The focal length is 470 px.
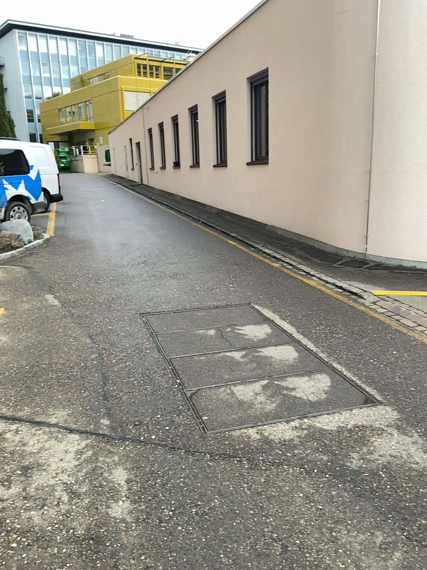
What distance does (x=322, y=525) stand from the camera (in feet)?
6.67

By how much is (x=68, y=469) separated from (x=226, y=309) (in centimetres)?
274

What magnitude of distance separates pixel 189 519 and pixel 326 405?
1.31m

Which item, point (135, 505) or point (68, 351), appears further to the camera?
point (68, 351)

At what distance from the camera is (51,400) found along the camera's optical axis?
3062 mm

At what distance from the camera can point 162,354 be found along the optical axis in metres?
3.83

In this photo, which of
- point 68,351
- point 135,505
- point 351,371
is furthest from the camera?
point 68,351

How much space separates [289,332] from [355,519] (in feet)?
7.56

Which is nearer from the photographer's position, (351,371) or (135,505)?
(135,505)

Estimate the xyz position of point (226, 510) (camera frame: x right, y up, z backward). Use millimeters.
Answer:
(64, -1029, -2113)

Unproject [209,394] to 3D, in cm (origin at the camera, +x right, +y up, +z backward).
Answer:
(-2, -77, -319)

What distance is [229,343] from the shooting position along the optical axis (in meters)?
4.06

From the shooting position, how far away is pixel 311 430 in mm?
2766

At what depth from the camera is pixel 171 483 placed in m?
2.29

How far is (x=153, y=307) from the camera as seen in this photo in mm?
4961

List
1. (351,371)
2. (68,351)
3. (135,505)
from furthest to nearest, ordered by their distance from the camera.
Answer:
1. (68,351)
2. (351,371)
3. (135,505)

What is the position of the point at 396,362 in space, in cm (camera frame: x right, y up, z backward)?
(141, -65, -366)

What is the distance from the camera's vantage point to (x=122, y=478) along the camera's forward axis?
7.59 ft

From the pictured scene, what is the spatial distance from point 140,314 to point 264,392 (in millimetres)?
1931

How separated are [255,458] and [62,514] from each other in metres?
0.98

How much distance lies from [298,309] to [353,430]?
7.27ft

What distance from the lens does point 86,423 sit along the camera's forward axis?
9.23 feet
